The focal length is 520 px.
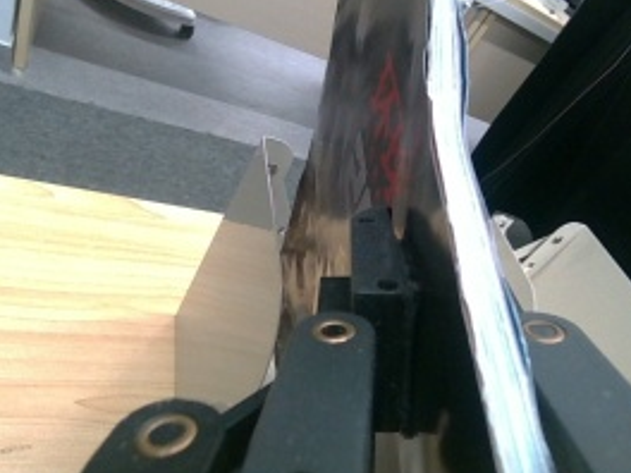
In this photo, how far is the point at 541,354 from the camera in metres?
0.067

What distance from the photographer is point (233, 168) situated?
1554 millimetres

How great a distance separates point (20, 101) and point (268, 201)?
1.348 metres

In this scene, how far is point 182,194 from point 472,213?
1.370 meters

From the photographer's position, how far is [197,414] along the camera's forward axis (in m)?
0.062

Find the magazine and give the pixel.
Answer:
(407,134)

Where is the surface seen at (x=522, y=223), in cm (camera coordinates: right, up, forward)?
(72.3, 4.6, 176.1)

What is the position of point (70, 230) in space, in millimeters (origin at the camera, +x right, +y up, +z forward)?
(-182, 5, 401)

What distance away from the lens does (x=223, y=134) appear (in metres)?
1.636

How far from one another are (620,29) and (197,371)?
146.4cm

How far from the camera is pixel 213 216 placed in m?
0.480

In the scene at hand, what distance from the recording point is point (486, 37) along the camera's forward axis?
5.206 ft

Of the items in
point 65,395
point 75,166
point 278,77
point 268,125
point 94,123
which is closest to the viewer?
point 65,395

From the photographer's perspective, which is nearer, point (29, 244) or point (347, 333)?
point (347, 333)

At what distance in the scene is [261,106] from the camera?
6.065 ft

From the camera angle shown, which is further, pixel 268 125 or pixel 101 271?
pixel 268 125

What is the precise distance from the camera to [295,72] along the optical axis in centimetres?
213.6

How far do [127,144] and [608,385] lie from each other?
1.486 m
